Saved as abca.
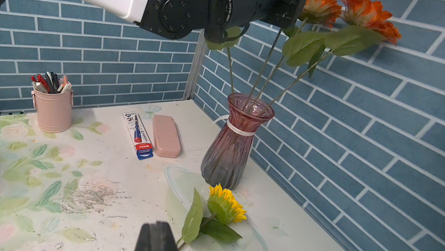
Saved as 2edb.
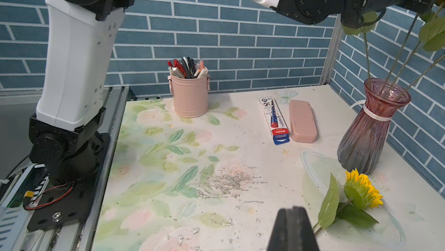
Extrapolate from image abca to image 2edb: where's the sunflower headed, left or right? Right.
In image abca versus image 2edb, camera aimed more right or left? Right.
